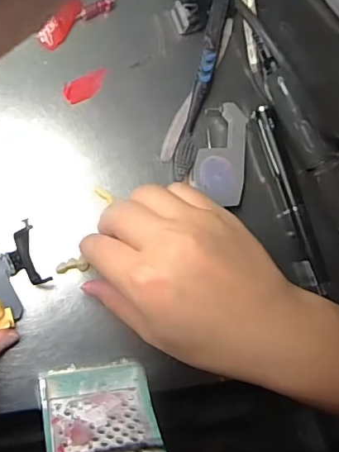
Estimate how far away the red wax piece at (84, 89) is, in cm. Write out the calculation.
Edges: (63, 95), (105, 75)
True size across the line of sight ~ 3.4 cm
Apparent size = sqrt((105 - 63)**2 + (95 - 75)**2) = 47 px
Focal length ~ 470 px
Distance from the camera = focal length * true size / apparent size = 470 * 3.4 / 47 = 34.0 cm
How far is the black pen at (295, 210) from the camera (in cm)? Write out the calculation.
Edges: (260, 104), (317, 293)
True size across the line of sight ~ 14.8 cm
Apparent size = sqrt((317 - 260)**2 + (293 - 104)**2) = 197 px
Distance from the camera = focal length * true size / apparent size = 470 * 14.8 / 197 = 35.3 cm
